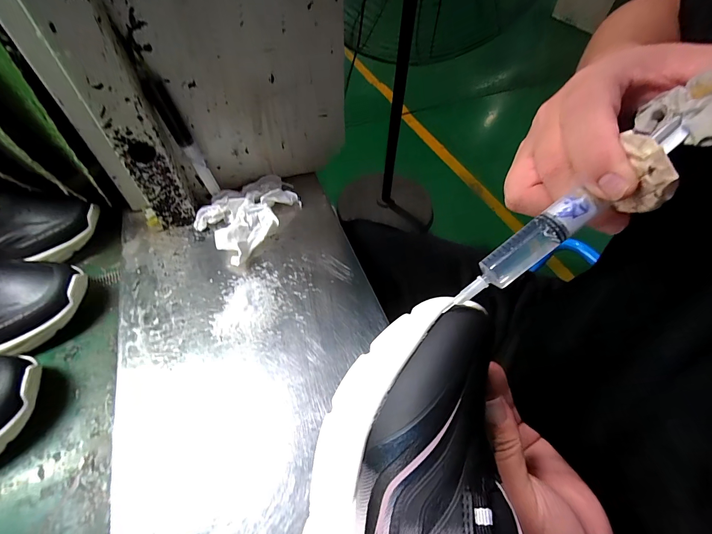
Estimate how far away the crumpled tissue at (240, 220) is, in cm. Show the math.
Edge pixels: (217, 249), (284, 182)
Physical size: about 11.1 cm
Size in the image = sqrt((284 - 217)^2 + (249 - 182)^2) = 95 px
Focal length: about 330 px
Distance = focal length * physical size / size in the image = 330 * 11.1 / 95 = 38.6 cm
